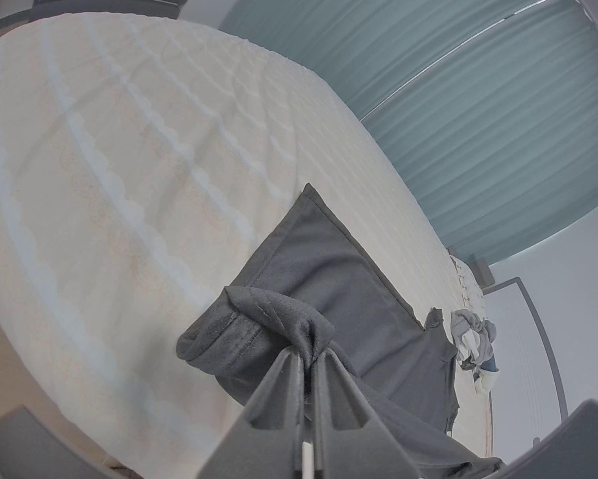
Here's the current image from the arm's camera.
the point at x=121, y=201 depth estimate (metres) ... 0.122
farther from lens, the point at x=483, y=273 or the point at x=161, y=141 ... point at x=483, y=273
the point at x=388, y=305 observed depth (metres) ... 0.305
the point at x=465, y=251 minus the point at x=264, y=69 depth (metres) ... 1.094
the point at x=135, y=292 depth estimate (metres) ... 0.108
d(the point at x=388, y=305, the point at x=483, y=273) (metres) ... 1.823
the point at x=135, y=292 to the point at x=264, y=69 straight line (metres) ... 0.607
